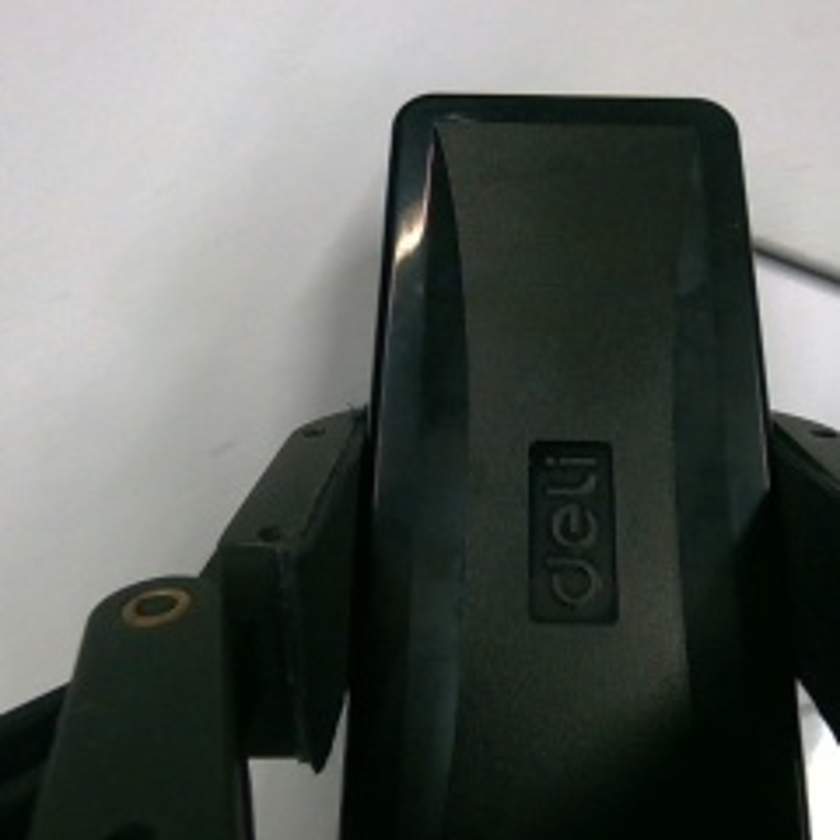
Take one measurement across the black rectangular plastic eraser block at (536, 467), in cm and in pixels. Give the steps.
Real size ≈ 4.3 cm
Opposite edges: (372, 467), (764, 467)
Apparent size = 764 - 372 = 392 px
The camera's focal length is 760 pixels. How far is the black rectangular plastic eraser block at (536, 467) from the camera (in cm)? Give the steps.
Depth = focal length × real size / apparent size = 760 × 4.3 / 392 = 8.3 cm
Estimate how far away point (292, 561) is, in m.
0.07
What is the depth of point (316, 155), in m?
0.15
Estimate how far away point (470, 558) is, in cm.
7.9
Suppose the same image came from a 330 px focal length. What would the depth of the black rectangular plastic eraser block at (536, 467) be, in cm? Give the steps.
Depth = focal length × real size / apparent size = 330 × 4.3 / 392 = 3.6 cm
